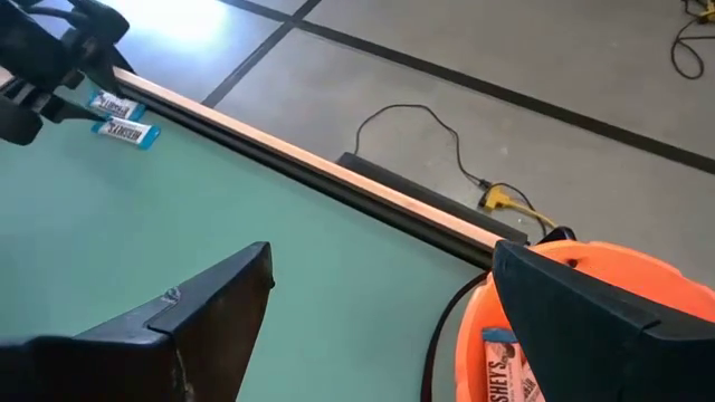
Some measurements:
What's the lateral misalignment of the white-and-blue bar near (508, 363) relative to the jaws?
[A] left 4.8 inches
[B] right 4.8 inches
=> B
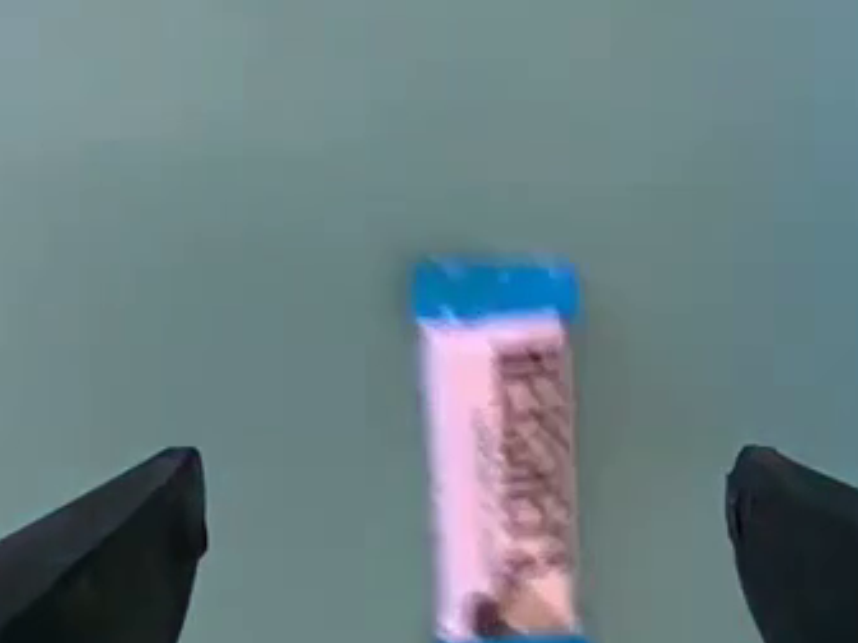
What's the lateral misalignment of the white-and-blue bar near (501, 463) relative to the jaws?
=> right 0.4 inches
